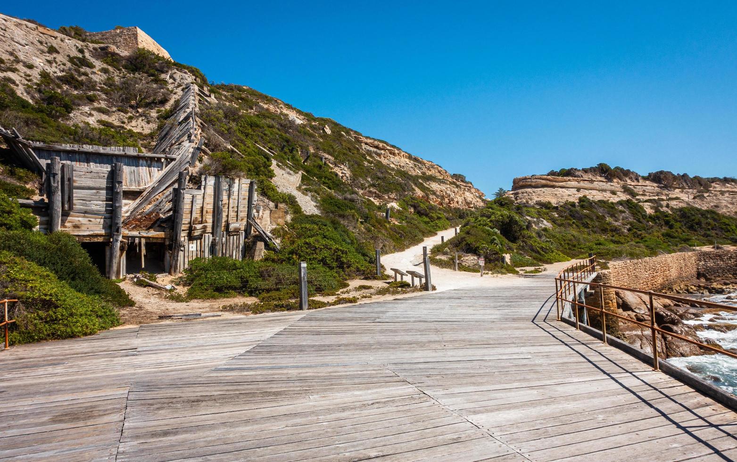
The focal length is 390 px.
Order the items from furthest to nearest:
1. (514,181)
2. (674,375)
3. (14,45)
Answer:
(514,181) → (14,45) → (674,375)

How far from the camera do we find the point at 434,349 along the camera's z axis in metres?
6.36

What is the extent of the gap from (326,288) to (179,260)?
16.3ft

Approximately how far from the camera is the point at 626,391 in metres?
4.54

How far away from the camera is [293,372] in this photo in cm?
516

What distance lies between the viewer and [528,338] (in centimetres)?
712

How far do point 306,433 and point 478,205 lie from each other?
198 feet

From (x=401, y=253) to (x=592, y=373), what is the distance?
20.3 metres

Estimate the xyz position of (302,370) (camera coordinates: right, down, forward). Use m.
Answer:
(-0.89, 1.89, 5.24)

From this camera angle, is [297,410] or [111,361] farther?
[111,361]

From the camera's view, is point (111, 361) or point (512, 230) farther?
point (512, 230)

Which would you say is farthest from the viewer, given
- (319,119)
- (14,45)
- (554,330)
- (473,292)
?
(319,119)

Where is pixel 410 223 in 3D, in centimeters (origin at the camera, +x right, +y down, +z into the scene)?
(390, -68, 3584)

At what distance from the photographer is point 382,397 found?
4.30 metres

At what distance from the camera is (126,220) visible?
1257cm

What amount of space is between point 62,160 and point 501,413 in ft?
52.0

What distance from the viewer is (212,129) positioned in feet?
76.5

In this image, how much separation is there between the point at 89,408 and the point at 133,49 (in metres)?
40.4

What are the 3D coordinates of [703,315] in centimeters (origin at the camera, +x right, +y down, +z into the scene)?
(1581, 398, 1823)

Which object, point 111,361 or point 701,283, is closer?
point 111,361

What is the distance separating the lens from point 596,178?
72.1 m

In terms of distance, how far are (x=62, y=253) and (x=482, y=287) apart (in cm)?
1274

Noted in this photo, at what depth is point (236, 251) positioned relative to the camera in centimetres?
1506
